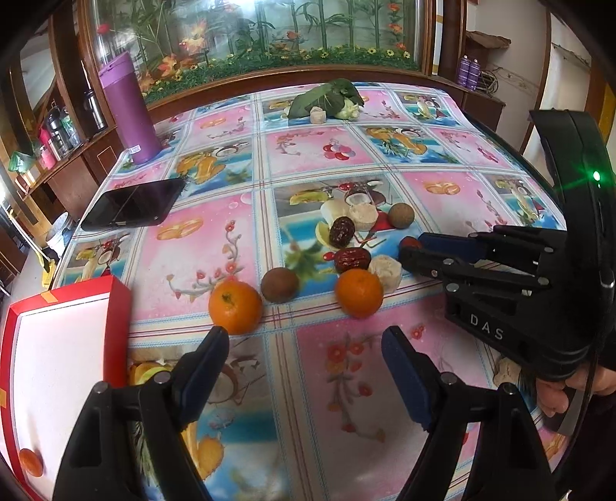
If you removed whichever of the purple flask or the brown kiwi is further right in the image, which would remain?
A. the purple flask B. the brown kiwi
A
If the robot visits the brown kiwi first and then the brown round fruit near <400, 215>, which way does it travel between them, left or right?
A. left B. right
B
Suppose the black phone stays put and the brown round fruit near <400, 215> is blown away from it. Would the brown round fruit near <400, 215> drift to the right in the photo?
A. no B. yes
B
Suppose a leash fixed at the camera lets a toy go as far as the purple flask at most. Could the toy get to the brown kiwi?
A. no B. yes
B
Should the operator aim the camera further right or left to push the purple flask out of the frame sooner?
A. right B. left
A
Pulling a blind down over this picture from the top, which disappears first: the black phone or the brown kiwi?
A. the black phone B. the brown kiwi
A
